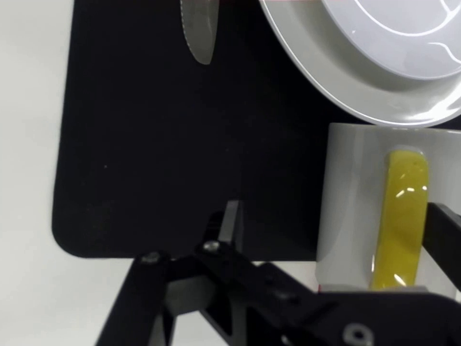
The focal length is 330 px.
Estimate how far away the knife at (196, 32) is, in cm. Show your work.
Actual size ≈ 1.8 cm
Endpoints: (183, 32), (216, 32)
Apparent size = 216 − 183 = 33 px
Distance from the camera = focal length × actual size / apparent size = 330 × 1.8 / 33 = 18.0 cm
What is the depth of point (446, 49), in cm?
21.9
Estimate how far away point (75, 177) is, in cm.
17.1
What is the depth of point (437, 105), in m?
0.225
